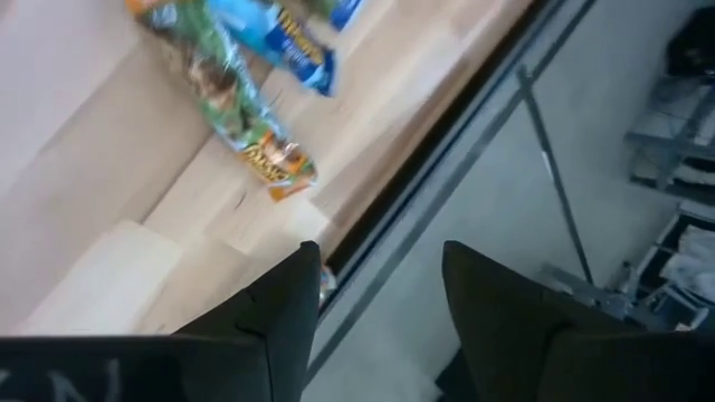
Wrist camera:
Point to a blue bar.
(283,47)
Point to a multicoloured bar, then give the depth in inches.
(241,123), 7.6 inches
